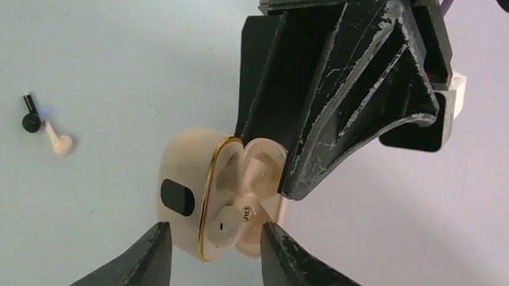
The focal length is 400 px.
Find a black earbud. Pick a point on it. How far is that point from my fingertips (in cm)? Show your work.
Where the fingertips would meet: at (216, 230), depth ≈ 14.9 cm
Black earbud: at (31, 120), depth ≈ 31.7 cm
Forward = object depth - fingertip depth = 31.7 - 14.9 = 16.8 cm
Right of the fingertips ≈ -14.9 cm
Down from the fingertips ≈ -6.9 cm
Distance = √(forward² + right² + down²) = √(16.8² + (-14.9)² + (-6.9)²) = 23.5 cm
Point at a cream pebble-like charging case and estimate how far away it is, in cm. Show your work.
Position in the image: (220, 199)
Edges: (158, 187), (284, 207)
Span in pixels = √((284 - 158)² + (207 - 187)²) = 128 px
Actual span ≈ 5.1 cm
Distance from the camera = focal length · actual span / span in pixels = 400 · 5.1 / 128 = 15.9 cm
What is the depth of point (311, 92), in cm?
15.4
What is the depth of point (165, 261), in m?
0.125
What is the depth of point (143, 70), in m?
0.415
